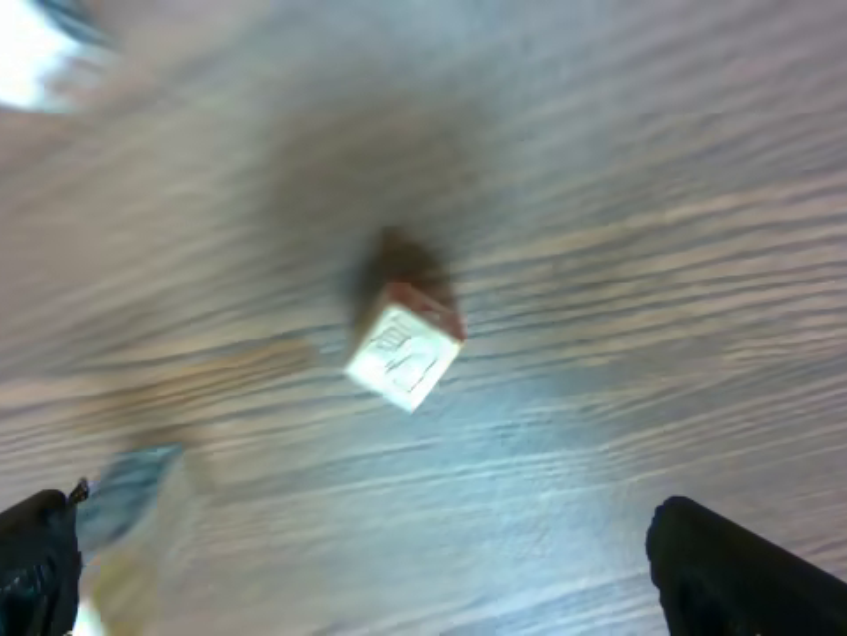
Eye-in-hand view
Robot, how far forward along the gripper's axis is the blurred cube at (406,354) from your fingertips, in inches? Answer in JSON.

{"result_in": 3.9}

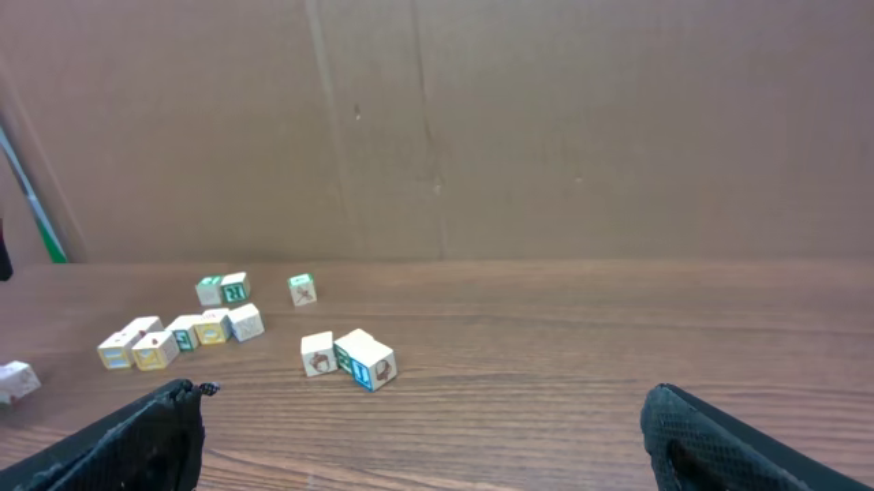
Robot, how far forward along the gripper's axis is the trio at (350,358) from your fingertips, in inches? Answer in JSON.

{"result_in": 10.4}

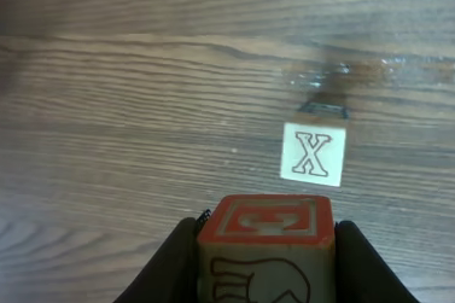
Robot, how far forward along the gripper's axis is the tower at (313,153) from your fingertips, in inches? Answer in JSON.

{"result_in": 3.6}

